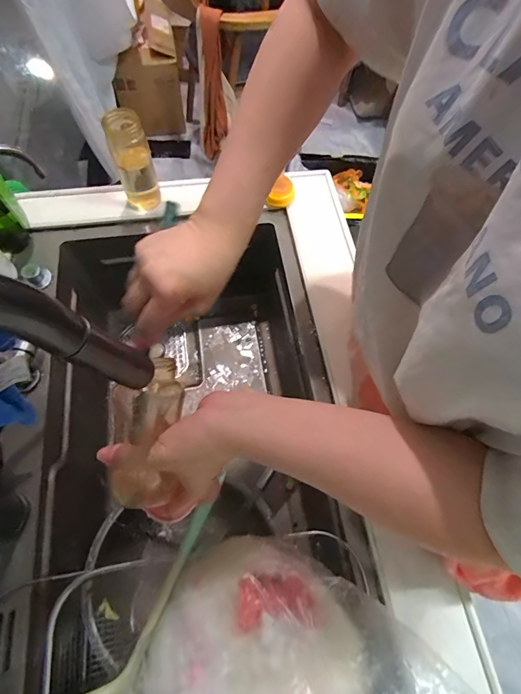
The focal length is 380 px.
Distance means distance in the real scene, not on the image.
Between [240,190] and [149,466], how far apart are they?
258 millimetres

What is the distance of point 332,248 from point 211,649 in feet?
2.123

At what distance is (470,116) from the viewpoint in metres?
0.194

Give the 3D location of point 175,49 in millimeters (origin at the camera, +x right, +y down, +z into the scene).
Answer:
(-379, -1330, 1701)

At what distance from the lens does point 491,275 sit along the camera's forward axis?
0.564 ft

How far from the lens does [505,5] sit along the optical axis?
0.181 m

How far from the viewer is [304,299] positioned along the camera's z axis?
0.591 metres

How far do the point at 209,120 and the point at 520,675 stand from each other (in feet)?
6.755

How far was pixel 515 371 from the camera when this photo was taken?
172 millimetres

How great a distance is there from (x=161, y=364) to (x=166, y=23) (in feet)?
6.426

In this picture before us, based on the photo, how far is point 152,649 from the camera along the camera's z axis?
0.377 meters

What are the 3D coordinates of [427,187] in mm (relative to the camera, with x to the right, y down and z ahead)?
(102, -97, 228)

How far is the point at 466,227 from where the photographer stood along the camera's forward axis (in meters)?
0.224

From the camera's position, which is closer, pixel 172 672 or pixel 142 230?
pixel 172 672

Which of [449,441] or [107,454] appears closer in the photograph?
[449,441]

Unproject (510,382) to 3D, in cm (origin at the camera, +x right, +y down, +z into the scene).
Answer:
(12.0, 1.7, 17.8)

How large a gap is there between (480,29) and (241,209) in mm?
212

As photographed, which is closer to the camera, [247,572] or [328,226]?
[247,572]

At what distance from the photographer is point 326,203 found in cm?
71.5

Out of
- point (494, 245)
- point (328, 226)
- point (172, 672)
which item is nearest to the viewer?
point (494, 245)

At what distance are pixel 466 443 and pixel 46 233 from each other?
65.9cm

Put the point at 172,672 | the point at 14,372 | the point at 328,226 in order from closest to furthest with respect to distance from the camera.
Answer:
the point at 14,372 < the point at 172,672 < the point at 328,226

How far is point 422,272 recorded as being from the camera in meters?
0.266
